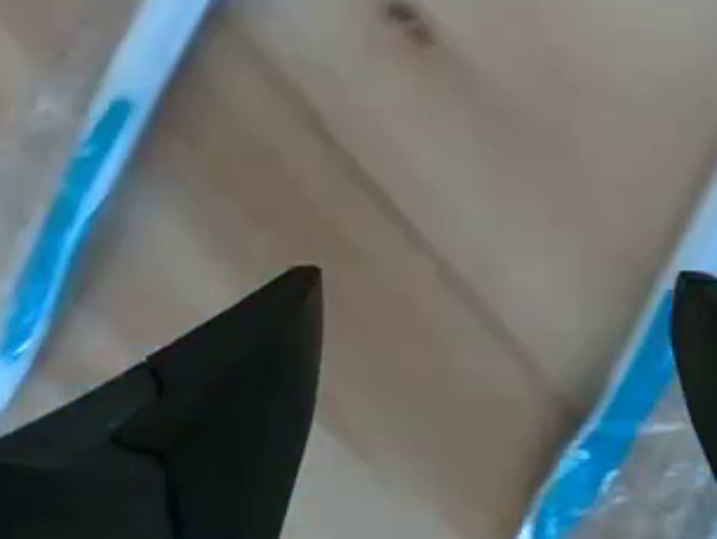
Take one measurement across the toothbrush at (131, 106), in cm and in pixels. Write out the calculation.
Actual size ≈ 1.1 cm
Edges: (98, 89), (150, 116)
Size in pixels = √((150 − 98)² + (116 − 89)²) = 59 px
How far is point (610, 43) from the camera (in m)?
0.132
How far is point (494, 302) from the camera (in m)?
0.144
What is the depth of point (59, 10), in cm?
13.6
